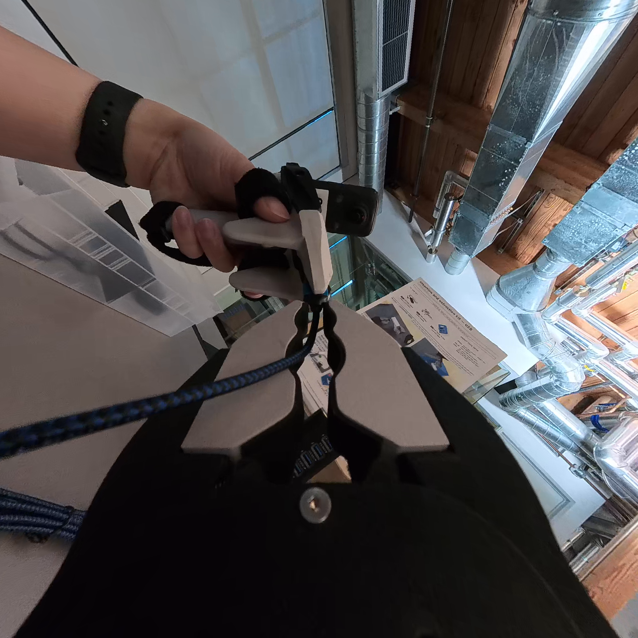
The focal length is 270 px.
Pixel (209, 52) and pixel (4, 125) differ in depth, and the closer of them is pixel (4, 125).
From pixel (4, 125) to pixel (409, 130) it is 3.90 m.
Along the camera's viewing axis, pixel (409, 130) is 3.18 m out.
